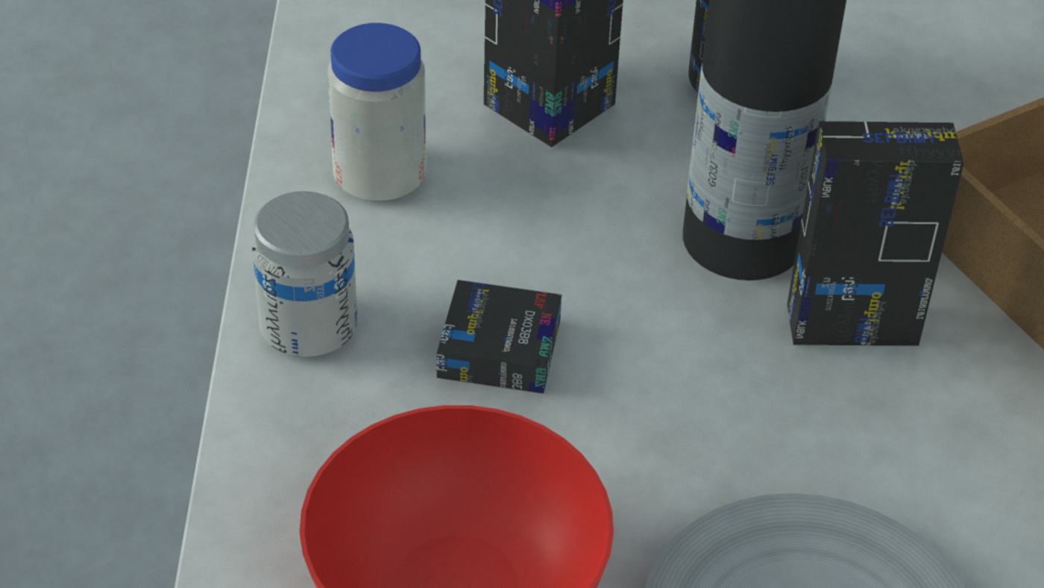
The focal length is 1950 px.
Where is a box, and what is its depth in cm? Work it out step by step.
Position in the image: (872, 231)
Edge pixels: (802, 221), (943, 245)
Size in pixels = sqrt((943 - 802)**2 + (245 - 221)**2) = 143 px
True size ~ 9.3 cm
Distance from the camera = focal length * true size / size in pixels = 1950 * 9.3 / 143 = 126.8 cm
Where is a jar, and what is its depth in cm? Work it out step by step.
Position in the image: (304, 274)
Edge pixels: (300, 191), (308, 355)
Size in pixels = sqrt((308 - 300)**2 + (355 - 191)**2) = 164 px
True size ~ 11.2 cm
Distance from the camera = focal length * true size / size in pixels = 1950 * 11.2 / 164 = 133.2 cm
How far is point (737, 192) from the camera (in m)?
1.334
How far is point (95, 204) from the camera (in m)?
2.773
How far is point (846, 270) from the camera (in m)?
1.295
